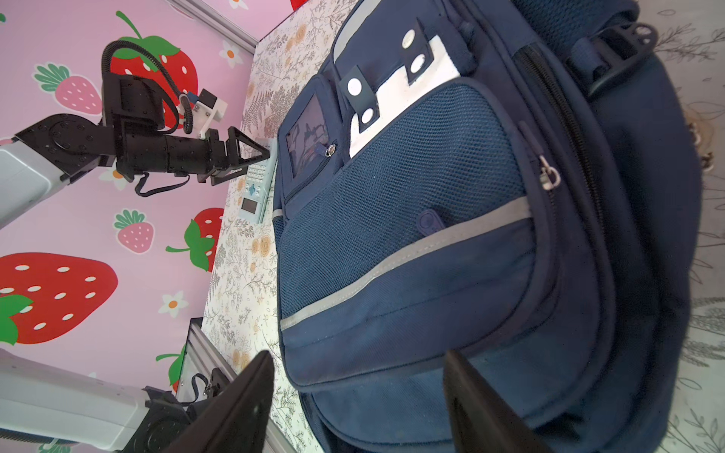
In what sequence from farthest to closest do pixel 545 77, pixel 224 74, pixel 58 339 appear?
1. pixel 224 74
2. pixel 58 339
3. pixel 545 77

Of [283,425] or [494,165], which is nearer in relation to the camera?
[494,165]

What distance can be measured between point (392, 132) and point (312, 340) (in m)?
0.164

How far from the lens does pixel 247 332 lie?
0.472m

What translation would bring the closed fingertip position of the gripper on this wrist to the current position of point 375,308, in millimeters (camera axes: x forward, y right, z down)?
(55, 11, -2)

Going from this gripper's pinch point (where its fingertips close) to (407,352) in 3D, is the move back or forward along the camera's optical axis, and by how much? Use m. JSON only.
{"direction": "forward", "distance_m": 0.029}

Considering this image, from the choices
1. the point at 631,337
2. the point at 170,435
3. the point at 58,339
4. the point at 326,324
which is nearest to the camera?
the point at 631,337

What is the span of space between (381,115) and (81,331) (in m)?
0.744

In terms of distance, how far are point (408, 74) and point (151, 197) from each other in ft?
2.155

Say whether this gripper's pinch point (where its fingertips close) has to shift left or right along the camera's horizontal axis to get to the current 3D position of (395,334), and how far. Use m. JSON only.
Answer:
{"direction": "right", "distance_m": 0.021}

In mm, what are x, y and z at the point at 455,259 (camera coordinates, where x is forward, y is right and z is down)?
(120, 46, 17)

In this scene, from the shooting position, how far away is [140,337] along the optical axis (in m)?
0.605

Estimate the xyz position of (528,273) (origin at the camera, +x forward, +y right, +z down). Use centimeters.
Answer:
(10.0, 6.7, 1.9)

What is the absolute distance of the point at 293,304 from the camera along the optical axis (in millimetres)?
238

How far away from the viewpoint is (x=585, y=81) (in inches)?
5.66

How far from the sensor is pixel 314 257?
230 millimetres

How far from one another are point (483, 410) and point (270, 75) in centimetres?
67.5

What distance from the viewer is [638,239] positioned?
110mm

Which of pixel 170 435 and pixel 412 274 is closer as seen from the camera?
pixel 412 274

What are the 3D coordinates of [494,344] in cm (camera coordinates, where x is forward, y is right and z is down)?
(9.6, 5.1, 4.4)

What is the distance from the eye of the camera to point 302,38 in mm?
508

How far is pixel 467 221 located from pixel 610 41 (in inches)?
5.10

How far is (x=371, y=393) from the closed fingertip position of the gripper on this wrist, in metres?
0.082

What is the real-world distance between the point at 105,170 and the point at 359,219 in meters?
0.643

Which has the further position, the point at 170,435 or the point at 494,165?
the point at 170,435

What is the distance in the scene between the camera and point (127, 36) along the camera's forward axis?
0.545 meters

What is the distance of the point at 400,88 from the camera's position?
8.49 inches
